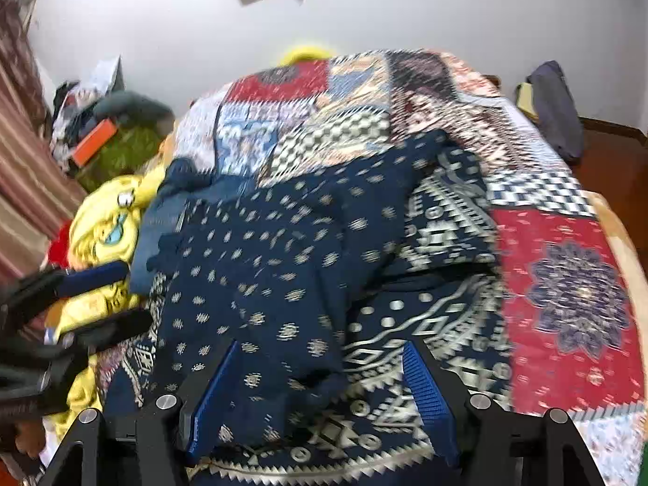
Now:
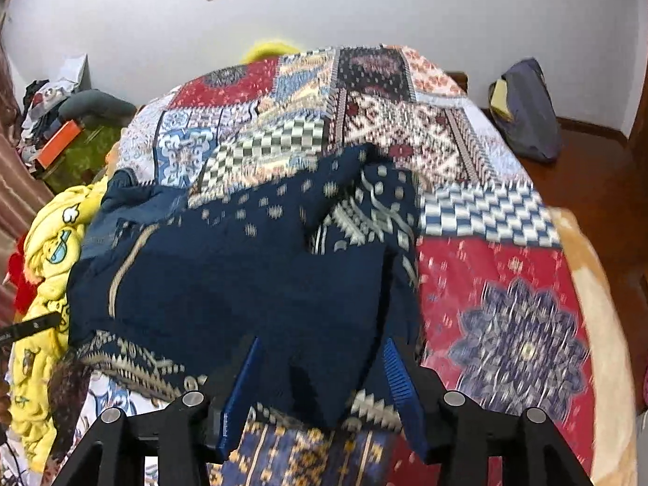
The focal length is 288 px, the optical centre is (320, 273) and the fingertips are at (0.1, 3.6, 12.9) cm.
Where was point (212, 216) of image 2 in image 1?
[309, 185]
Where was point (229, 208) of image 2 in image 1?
[326, 178]
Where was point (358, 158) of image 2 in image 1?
[435, 140]
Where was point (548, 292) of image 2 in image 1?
[593, 250]
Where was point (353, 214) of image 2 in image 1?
[439, 185]
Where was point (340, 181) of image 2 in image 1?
[426, 158]
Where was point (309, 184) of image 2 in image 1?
[402, 158]
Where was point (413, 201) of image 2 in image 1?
[481, 178]
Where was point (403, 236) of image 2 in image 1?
[482, 202]
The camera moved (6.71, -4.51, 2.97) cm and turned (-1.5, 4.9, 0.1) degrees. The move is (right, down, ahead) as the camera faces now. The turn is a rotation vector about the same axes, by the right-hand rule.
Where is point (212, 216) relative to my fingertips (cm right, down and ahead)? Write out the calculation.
Same point in image 1: (309, 185)
Lens distortion: too large to triangulate
Depth by eye ≈ 26.4 cm
Right of the camera ≈ -10.6 cm
Down from the camera ≈ -5.6 cm
From the fingertips = (right, down, depth) − fingertips = (-10.6, -5.6, 26.4) − (0.1, 3.6, 12.9) = (-10.7, -9.2, 13.5) cm
Between the fingers? no
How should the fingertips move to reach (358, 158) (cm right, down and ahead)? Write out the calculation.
Same point in image 1: (435, 140)
Lens distortion: too large to triangulate
Depth by eye ≈ 24.5 cm
Right of the camera ≈ 3.4 cm
Down from the camera ≈ -10.5 cm
From the fingertips = (right, down, depth) − fingertips = (3.4, -10.5, 24.5) − (0.1, 3.6, 12.9) = (3.3, -14.1, 11.6) cm
Between the fingers? no
